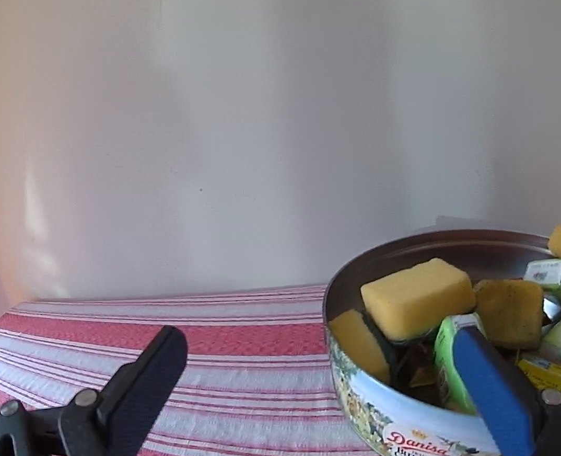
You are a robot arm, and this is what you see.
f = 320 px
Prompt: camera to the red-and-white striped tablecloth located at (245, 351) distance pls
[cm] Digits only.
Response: 34.9

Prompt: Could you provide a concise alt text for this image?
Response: A gripper's view of a decorated round tin filled with assorted items on a striped tablecloth.

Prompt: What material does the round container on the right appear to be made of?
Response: The round container appears to be made of metal.

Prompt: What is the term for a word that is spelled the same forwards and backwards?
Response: A palindrome

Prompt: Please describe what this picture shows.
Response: The picture shows a round printed container holding yellow sponge-like blocks and small packages on a striped cloth, with a plain pale wall behind it and parts of a gripper at the lower edge.

